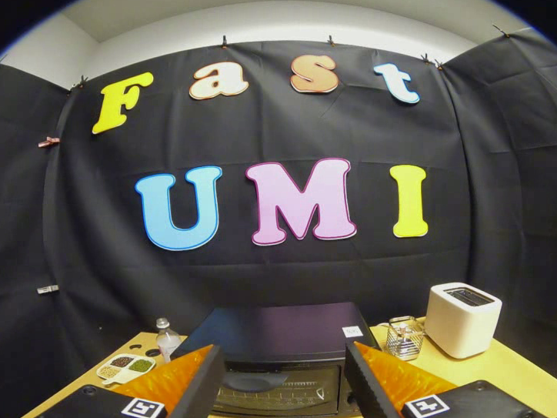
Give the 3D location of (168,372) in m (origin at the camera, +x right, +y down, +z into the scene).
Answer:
(-0.055, 0.088, 0.088)

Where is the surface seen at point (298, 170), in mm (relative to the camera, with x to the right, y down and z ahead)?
(65, -150, 838)

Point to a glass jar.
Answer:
[405, 336]

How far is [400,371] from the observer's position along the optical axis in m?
0.08

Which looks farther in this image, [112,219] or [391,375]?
[112,219]

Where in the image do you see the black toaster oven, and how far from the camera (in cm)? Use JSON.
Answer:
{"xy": [279, 362], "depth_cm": 27.8}

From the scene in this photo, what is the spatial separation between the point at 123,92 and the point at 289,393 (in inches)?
49.07

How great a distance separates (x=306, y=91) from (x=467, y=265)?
41.57 inches

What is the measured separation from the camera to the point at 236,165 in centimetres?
82.4

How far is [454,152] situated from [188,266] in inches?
47.47

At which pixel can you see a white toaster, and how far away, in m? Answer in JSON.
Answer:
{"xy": [464, 318], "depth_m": 0.390}

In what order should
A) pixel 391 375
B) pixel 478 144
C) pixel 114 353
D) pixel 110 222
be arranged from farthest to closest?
pixel 478 144 → pixel 110 222 → pixel 114 353 → pixel 391 375

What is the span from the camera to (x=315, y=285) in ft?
2.59

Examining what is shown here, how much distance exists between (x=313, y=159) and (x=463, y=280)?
2.832 feet

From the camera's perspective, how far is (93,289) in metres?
0.71

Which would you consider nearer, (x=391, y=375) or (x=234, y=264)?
(x=391, y=375)

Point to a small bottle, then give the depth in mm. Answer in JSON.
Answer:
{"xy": [166, 336], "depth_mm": 432}

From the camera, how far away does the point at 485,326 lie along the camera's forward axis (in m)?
0.36

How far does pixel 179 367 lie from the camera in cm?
9.5

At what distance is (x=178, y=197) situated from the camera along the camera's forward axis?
0.80 m

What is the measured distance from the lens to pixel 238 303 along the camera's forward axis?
2.530 feet
